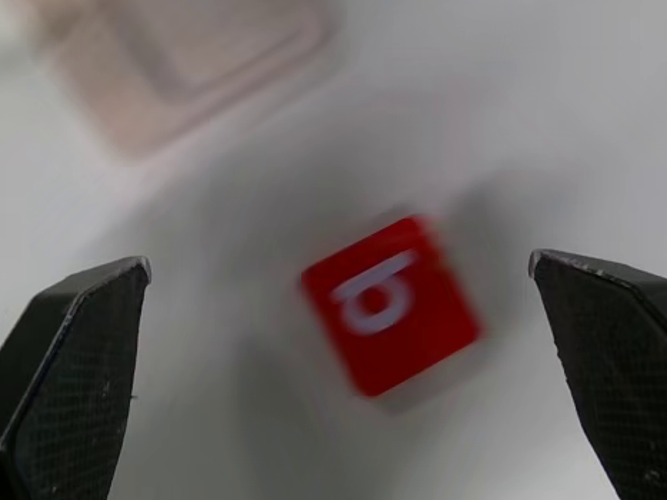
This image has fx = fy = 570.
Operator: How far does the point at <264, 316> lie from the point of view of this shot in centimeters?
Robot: 13 centimetres.
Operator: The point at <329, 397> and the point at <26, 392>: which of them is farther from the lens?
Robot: The point at <329, 397>.
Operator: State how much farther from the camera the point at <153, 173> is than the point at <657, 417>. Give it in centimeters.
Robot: 6 centimetres.
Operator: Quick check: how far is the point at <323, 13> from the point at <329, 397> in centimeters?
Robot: 9 centimetres.
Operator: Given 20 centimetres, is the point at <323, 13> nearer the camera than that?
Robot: Yes.
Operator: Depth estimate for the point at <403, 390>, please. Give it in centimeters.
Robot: 13 centimetres.
